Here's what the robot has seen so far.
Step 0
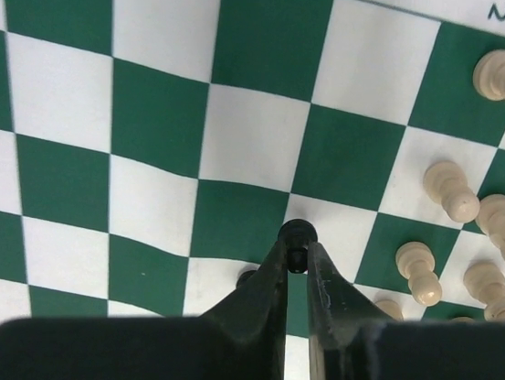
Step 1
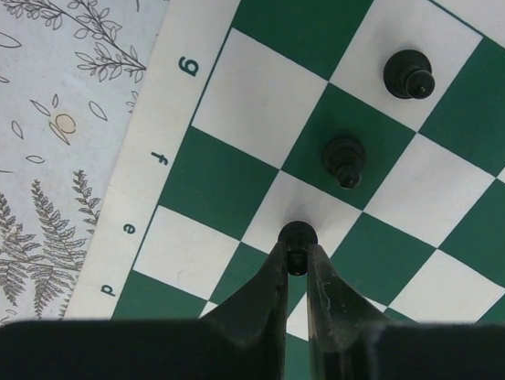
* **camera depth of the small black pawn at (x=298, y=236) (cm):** 15
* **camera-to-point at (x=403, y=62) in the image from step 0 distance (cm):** 13
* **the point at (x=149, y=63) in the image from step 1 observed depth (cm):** 14
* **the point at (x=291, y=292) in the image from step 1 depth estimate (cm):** 18
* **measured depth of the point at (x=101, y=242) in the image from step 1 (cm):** 18
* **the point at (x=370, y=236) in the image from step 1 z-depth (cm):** 16
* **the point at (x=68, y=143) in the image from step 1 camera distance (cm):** 16
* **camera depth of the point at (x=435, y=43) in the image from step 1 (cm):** 12
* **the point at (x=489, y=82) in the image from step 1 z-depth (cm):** 13
